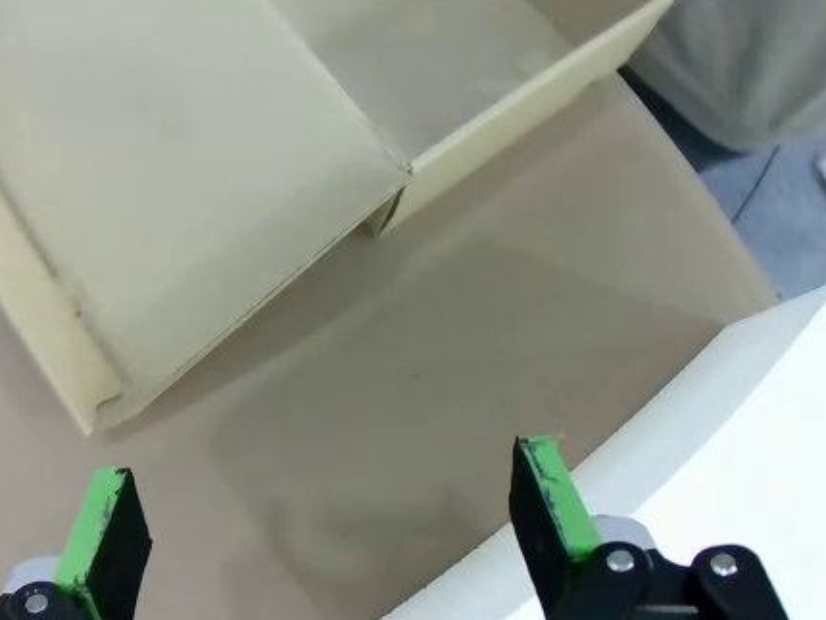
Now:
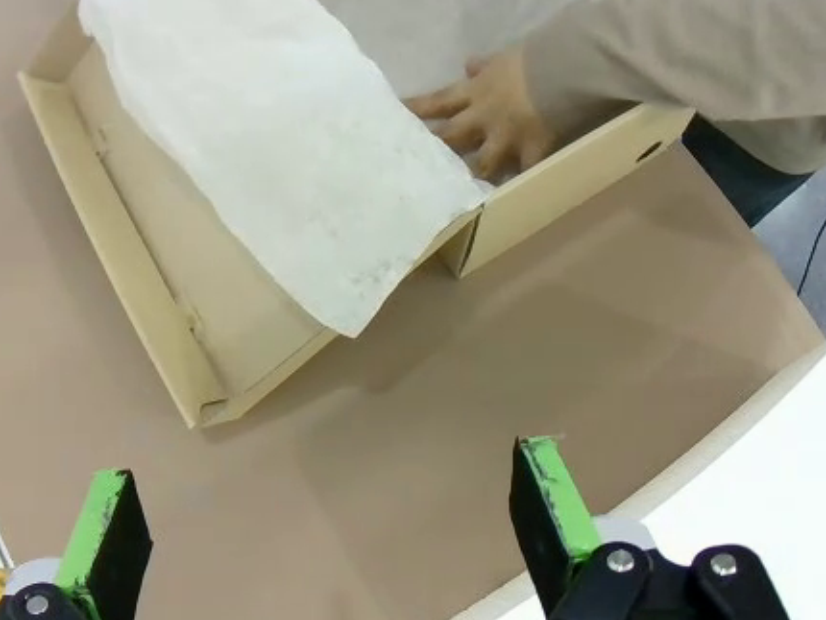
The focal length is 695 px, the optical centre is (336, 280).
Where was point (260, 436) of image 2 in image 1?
[165, 429]
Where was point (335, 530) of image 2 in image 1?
[258, 526]
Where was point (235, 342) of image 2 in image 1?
[128, 324]
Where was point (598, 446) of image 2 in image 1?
[536, 415]
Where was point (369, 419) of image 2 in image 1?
[285, 401]
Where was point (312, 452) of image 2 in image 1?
[224, 442]
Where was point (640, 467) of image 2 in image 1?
[581, 435]
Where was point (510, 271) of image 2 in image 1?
[433, 223]
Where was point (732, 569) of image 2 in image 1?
on the gripper
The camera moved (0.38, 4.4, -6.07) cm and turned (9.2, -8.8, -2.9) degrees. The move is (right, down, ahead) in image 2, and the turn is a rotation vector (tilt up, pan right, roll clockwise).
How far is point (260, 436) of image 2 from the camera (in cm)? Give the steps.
Same point in image 1: (165, 429)
Lens distortion: small
Corrected for the turn = (165, 429) rotated by (-9.2, 8.8, 2.9) degrees = (259, 539)
Shift in y = 539 - 436 = 103 px
Pixels from centre = 539 - 280 = 259 px
Depth = (focal length · move down - pixels from centre · move ahead) / shift = (695 · 4.4 - 259 · (-6.07)) / 103 = (3058 - (-1572.13)) / 103 = 4630.13 / 103 = 45.0 cm
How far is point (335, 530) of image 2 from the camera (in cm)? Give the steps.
Same point in image 1: (258, 526)
Lens distortion: too large to triangulate
Depth ≈ 42.3 cm
